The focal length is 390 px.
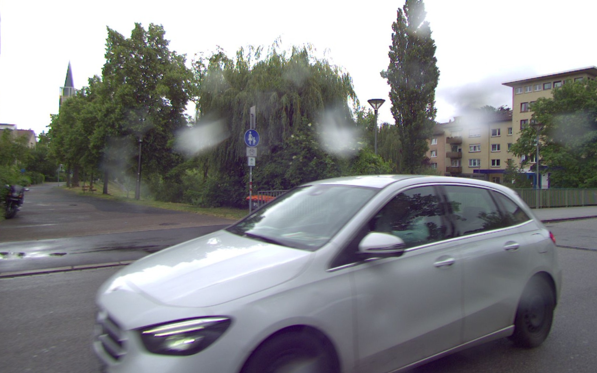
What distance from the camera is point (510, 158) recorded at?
68.2 metres

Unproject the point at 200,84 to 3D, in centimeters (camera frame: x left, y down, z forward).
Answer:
(520, -519, 1996)

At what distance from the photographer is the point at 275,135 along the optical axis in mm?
16992

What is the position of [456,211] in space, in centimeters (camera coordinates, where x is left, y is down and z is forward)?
(-140, 21, 356)

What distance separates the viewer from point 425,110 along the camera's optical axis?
70568mm

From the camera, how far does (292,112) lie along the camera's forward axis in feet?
52.8

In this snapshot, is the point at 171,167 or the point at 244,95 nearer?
the point at 244,95

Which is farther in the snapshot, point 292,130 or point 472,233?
point 292,130

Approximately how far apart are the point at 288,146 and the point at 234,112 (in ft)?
10.7

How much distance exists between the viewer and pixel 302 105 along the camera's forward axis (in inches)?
645

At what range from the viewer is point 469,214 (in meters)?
3.56

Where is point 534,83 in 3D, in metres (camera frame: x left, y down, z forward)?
(-39.91, -16.78, 67.72)

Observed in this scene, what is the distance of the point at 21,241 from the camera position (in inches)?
339

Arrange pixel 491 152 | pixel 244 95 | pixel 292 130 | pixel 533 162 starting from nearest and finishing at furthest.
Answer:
pixel 292 130, pixel 244 95, pixel 533 162, pixel 491 152

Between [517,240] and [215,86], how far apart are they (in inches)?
685

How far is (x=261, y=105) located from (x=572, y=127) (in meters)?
52.7

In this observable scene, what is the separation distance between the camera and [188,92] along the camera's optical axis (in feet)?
81.1

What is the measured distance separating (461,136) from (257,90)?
240 feet

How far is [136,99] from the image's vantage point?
27983 millimetres

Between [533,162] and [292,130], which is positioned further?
[533,162]

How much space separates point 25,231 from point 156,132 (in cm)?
1927

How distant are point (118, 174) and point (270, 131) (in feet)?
106

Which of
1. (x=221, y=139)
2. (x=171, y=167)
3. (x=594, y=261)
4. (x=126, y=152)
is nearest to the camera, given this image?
(x=594, y=261)
